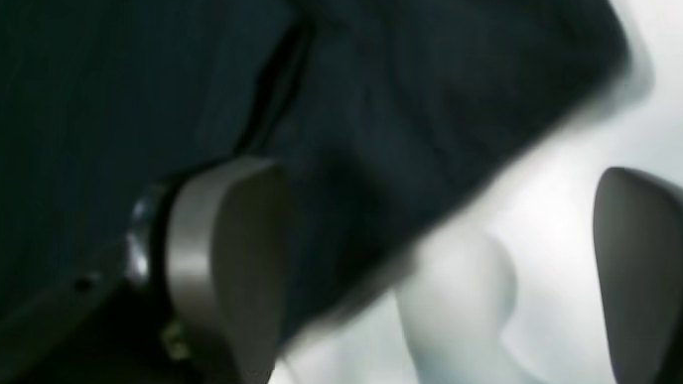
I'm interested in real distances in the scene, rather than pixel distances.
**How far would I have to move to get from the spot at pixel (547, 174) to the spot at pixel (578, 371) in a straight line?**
The Euclidean distance from the spot at pixel (547, 174) to the spot at pixel (578, 371) measures 49 mm.

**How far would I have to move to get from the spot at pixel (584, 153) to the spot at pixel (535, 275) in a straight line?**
The Euclidean distance from the spot at pixel (584, 153) to the spot at pixel (535, 275) measures 32 mm.

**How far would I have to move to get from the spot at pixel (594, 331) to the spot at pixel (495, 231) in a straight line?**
The Euclidean distance from the spot at pixel (594, 331) to the spot at pixel (495, 231) measures 35 mm.

